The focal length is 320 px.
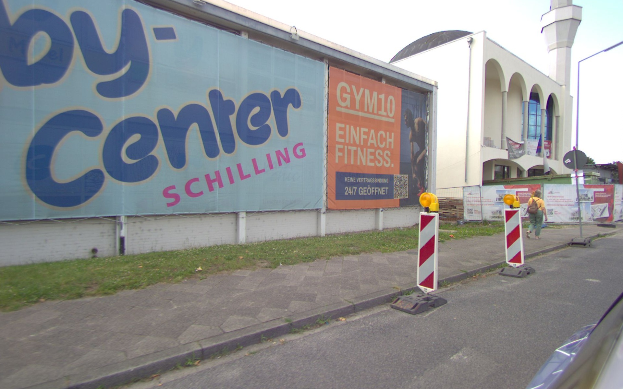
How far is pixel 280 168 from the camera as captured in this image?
40.3 feet

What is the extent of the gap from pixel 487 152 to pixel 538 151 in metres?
13.7

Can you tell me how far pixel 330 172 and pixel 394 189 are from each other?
14.4 ft

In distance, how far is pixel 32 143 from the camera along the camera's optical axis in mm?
7921

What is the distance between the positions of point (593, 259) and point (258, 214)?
31.7ft

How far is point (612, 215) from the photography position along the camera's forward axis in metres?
15.1

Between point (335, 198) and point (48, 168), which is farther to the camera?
point (335, 198)

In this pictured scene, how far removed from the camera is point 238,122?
11195 mm

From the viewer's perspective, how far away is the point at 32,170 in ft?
26.0

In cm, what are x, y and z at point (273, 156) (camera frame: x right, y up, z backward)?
(-128, 125, -1211)

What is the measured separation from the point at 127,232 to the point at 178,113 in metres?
3.77

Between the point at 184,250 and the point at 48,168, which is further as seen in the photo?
the point at 184,250

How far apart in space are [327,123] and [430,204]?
8281 millimetres

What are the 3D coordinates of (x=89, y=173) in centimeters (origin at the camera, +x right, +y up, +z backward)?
(-584, 43, -862)

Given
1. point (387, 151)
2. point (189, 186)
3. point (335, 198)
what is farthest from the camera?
point (387, 151)

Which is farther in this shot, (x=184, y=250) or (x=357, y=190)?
(x=357, y=190)

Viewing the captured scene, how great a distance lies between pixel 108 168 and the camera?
8888 mm

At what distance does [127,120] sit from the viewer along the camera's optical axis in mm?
9117

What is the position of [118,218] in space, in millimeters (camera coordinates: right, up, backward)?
(-5335, -737, -9100)

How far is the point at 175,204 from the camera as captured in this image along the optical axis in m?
10.0

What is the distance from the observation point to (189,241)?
416 inches

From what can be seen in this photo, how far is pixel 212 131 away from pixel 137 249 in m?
4.22

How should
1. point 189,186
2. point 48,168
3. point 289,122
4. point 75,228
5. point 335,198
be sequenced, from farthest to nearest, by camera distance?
point 335,198, point 289,122, point 189,186, point 75,228, point 48,168
